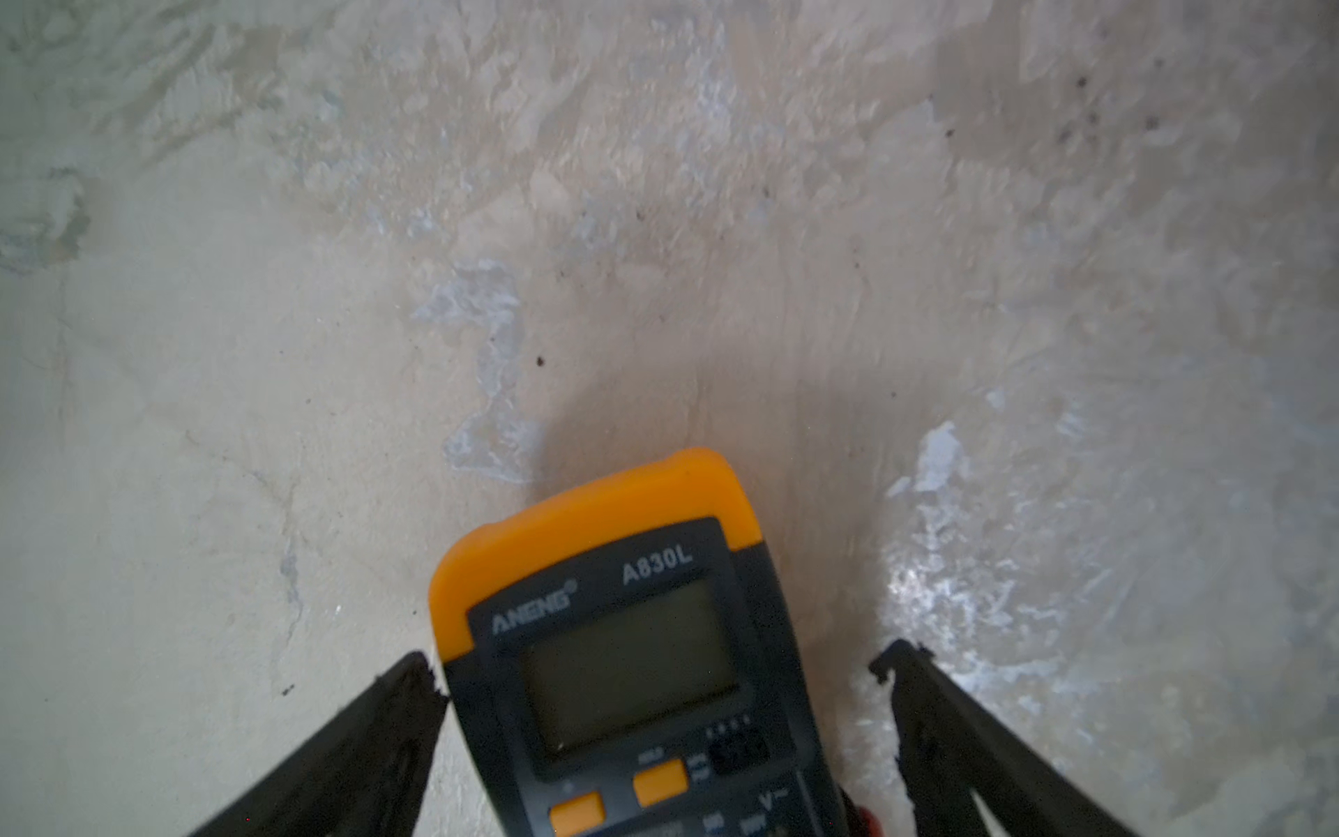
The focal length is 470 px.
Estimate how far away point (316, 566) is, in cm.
14.5
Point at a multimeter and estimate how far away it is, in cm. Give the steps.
Location: (611, 623)
Edges: (462, 732), (793, 635)
Apparent size = √((793 − 462)² + (732 − 635)²) = 345 px
Actual size ≈ 6.4 cm
Distance from the camera = focal length × actual size / apparent size = 470 × 6.4 / 345 = 8.7 cm
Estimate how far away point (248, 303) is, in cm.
14.1
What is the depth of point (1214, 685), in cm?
10.9
